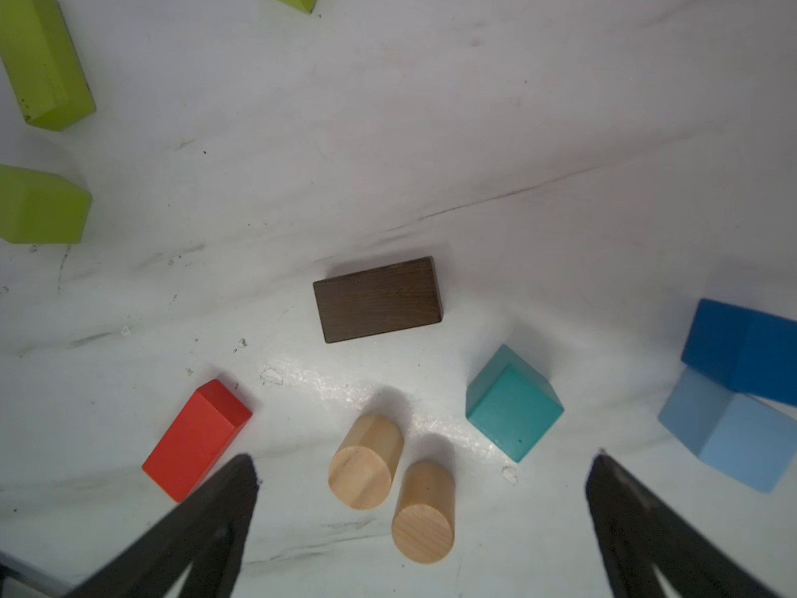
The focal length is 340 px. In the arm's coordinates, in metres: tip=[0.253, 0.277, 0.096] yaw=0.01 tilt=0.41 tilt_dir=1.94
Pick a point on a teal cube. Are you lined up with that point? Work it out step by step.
Teal cube: at (514, 403)
Going straight down, the gripper lands at: (441, 368)
Offset right in the picture ≈ 0.033 m
Offset up in the picture ≈ -0.002 m
Picture right, in the arm's axes = (cos(yaw), sin(yaw)) = (cos(0.01), sin(0.01)) = (1.000, 0.010)
Picture up, in the arm's axes = (-sin(yaw), cos(yaw)) = (-0.010, 1.000)
Move = offset right · picture right + offset up · picture up = 0.033 · (1.000, 0.010) + (-0.002) · (-0.010, 1.000) = (0.033, -0.002) m
Target = tip + move = (0.253, 0.277) + (0.033, -0.002) = (0.286, 0.275) m
Distance to move = √(0.033² + (-0.002)²) = 0.033 m
Lined up (within 0.02 m)? 0.033 ≥ 0.02, so no
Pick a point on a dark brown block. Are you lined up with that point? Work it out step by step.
Dark brown block: at (376, 299)
Going straight down, the gripper lands at: (441, 368)
Offset right in the picture ≈ -0.030 m
Offset up in the picture ≈ 0.036 m
Picture right, in the arm's axes = (cos(yaw), sin(yaw)) = (cos(0.01), sin(0.01)) = (1.000, 0.010)
Picture up, in the arm's axes = (-sin(yaw), cos(yaw)) = (-0.010, 1.000)
Move = offset right · picture right + offset up · picture up = -0.030 · (1.000, 0.010) + 0.036 · (-0.010, 1.000) = (-0.030, 0.036) m
Target = tip + move = (0.253, 0.277) + (-0.030, 0.036) = (0.223, 0.313) m
Distance to move = √((-0.030)² + 0.036²) = 0.047 m
Lined up (within 0.02 m)? 0.047 ≥ 0.02, so no
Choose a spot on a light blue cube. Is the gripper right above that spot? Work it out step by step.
Light blue cube: at (733, 431)
Going straight down, the gripper lands at: (441, 368)
Offset right in the picture ≈ 0.117 m
Offset up in the picture ≈ -0.009 m
Picture right, in the arm's axes = (cos(yaw), sin(yaw)) = (cos(0.01), sin(0.01)) = (1.000, 0.010)
Picture up, in the arm's axes = (-sin(yaw), cos(yaw)) = (-0.010, 1.000)
Move = offset right · picture right + offset up · picture up = 0.117 · (1.000, 0.010) + (-0.009) · (-0.010, 1.000) = (0.117, -0.008) m
Target = tip + move = (0.253, 0.277) + (0.117, -0.008) = (0.370, 0.269) m
Distance to move = √(0.117² + (-0.008)²) = 0.117 m
Lined up (within 0.02 m)? 0.117 ≥ 0.02, so no
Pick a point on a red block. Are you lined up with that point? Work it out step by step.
Red block: at (195, 439)
Going straight down, the gripper lands at: (441, 368)
Offset right in the picture ≈ -0.132 m
Offset up in the picture ≈ -0.038 m
Picture right, in the arm's axes = (cos(yaw), sin(yaw)) = (cos(0.01), sin(0.01)) = (1.000, 0.010)
Picture up, in the arm's axes = (-sin(yaw), cos(yaw)) = (-0.010, 1.000)
Move = offset right · picture right + offset up · picture up = -0.132 · (1.000, 0.010) + (-0.038) · (-0.010, 1.000) = (-0.132, -0.039) m
Target = tip + move = (0.253, 0.277) + (-0.132, -0.039) = (0.121, 0.238) m
Distance to move = √((-0.132)² + (-0.039)²) = 0.138 m
Lined up (within 0.02 m)? 0.138 ≥ 0.02, so no
